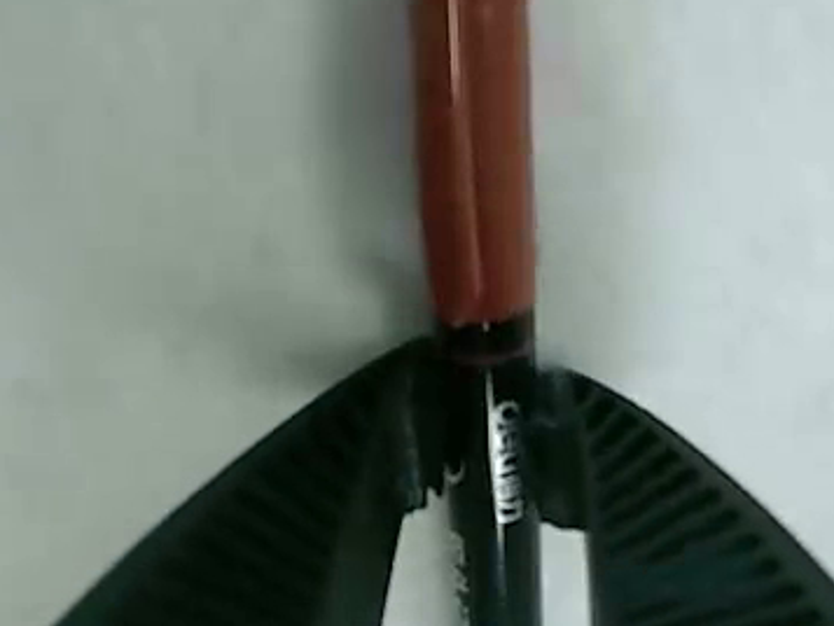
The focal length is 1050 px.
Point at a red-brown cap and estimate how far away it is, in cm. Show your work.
Location: (470, 124)
Endpoints: (417, 112), (529, 108)
Size in pixels = √((529 − 417)² + (112 − 108)²) = 112 px
Physical size ≈ 1.3 cm
Distance from the camera = focal length × physical size / size in pixels = 1050 × 1.3 / 112 = 12.2 cm
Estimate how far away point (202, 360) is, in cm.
13.7
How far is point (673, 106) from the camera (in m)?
0.134
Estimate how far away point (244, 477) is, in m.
0.108
